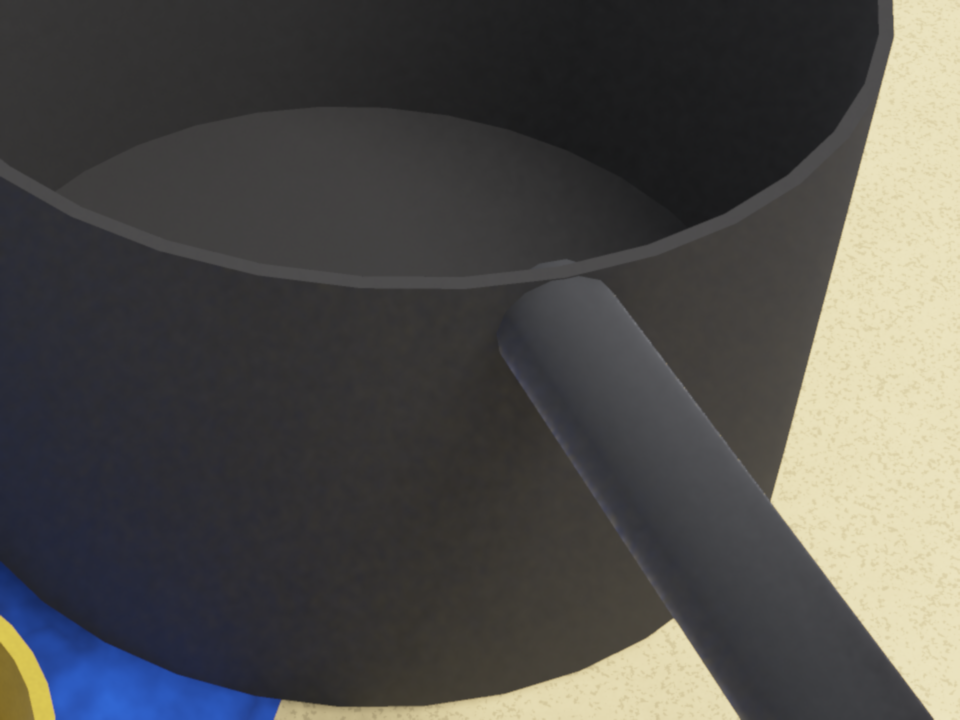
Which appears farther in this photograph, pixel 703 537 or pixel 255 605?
pixel 255 605

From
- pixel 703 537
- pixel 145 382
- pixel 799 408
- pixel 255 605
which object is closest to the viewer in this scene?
pixel 703 537

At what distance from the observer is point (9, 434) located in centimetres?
47.0

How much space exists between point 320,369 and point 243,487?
0.118 feet

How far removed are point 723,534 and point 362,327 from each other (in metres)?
0.086

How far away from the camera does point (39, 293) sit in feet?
1.419

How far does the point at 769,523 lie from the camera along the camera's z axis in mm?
355

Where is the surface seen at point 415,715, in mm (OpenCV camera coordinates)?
(-13, 71, 486)

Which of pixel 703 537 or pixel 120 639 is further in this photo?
pixel 120 639

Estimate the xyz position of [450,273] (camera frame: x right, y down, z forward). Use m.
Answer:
(-0.007, -0.021, 0.577)

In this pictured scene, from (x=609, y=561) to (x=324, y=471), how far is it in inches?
2.67

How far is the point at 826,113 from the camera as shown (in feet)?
1.698

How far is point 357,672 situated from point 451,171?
0.551 ft

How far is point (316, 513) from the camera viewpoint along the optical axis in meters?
0.445

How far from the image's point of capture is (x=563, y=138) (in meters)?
0.612

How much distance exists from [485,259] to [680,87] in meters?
0.062

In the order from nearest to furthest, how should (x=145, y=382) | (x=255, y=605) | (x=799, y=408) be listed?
(x=145, y=382) → (x=255, y=605) → (x=799, y=408)

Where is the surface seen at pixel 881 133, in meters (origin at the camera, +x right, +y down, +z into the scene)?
(0.105, -0.059, 0.637)

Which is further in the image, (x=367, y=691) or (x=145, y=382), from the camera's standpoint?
(x=367, y=691)

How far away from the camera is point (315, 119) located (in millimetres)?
616

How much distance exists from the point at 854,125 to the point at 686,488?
0.112 metres

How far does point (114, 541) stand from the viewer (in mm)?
468

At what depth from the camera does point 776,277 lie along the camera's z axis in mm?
449
